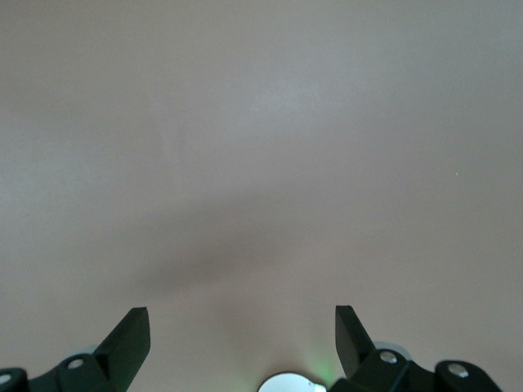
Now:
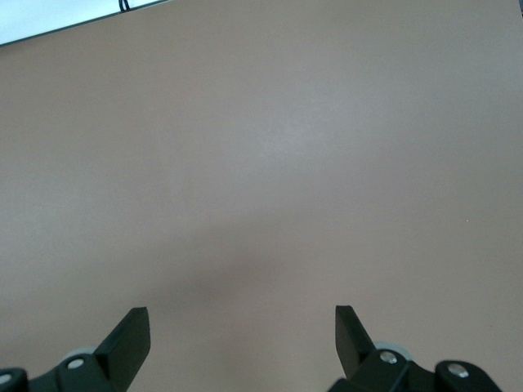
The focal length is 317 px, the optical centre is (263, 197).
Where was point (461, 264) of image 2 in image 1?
[450, 215]
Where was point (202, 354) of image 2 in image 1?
[200, 303]
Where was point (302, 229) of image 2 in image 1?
[296, 182]
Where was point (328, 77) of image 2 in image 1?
[323, 26]
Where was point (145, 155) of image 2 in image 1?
[137, 109]
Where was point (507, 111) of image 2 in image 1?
[503, 61]
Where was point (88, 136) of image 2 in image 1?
[78, 90]
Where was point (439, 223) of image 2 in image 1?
[430, 176]
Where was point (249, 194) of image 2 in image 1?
[243, 148]
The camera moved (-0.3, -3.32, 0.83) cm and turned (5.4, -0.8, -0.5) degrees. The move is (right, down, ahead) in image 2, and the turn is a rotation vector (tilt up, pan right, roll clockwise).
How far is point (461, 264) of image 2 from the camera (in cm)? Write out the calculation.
Match in image 1: (450, 215)
Lens distortion: small
With the camera's turn undone = (450, 215) rotated by (-5.4, 0.8, 0.5) degrees = (458, 247)
Parallax in y = 247 - 264 = -17 px
Pixels from centre = 247 - 197 = 50 px
Depth = (focal length · move down - pixels from centre · move ahead) / parallax = (317 · (-3.32) - 50 · 0.83) / (-17) = (-1052.44 - 41.5) / (-17) = -1093.94 / (-17) = 64.3 cm
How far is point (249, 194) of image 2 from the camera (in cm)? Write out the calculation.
Match in image 1: (243, 148)
Lens distortion: small
With the camera's turn undone = (243, 148) rotated by (-5.4, 0.8, 0.5) degrees = (248, 178)
Parallax in y = 178 - 194 = -16 px
Pixels from centre = 178 - 197 = -19 px
Depth = (focal length · move down - pixels from centre · move ahead) / parallax = (317 · (-3.32) - (-19) · 0.83) / (-16) = (-1052.44 - (-15.77)) / (-16) = -1036.67 / (-16) = 64.8 cm
